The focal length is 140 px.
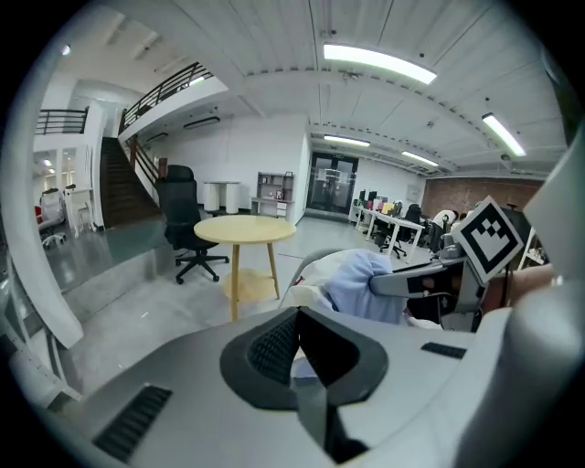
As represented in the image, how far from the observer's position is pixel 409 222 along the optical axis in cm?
216.6

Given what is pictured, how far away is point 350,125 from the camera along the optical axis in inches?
109.61

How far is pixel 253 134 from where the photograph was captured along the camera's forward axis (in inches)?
110.11

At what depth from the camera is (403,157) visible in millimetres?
3403

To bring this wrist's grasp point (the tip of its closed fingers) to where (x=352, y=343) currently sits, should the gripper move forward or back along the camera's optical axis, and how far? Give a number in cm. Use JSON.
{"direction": "back", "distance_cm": 5.4}

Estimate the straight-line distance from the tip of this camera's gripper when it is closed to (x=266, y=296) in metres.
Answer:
0.83

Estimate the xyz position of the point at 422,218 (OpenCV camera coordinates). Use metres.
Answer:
(4.723, -0.753, 4.003)

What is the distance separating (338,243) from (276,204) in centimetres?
167.2

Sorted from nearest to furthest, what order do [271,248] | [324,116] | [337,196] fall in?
[271,248] → [324,116] → [337,196]

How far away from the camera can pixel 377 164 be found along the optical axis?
14.101 ft

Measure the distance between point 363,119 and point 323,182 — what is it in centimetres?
283.2

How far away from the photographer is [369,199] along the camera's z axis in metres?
3.52

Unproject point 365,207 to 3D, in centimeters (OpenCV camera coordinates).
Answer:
(205.0, -88.7, 372.8)

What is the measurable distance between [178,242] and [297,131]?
3.13 metres

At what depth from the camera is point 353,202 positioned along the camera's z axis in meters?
4.97

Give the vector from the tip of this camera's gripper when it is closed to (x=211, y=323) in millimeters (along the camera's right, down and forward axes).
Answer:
(-617, 570, 721)

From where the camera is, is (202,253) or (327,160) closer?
(202,253)

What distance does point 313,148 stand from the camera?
4348 mm

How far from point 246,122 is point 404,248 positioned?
505.5cm

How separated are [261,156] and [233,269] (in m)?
3.08

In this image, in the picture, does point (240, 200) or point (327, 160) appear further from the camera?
point (327, 160)

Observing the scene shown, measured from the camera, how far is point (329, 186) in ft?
16.72

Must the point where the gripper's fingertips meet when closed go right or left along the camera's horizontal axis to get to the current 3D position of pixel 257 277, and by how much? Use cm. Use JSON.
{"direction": "left", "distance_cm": 29.5}

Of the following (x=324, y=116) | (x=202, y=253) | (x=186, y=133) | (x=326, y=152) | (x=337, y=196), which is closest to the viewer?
(x=202, y=253)

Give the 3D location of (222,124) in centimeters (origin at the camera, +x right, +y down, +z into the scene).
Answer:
(-189.8, -299.6, 278.8)

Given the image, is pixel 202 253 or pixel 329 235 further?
pixel 329 235

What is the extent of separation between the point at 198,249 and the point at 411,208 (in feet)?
11.81
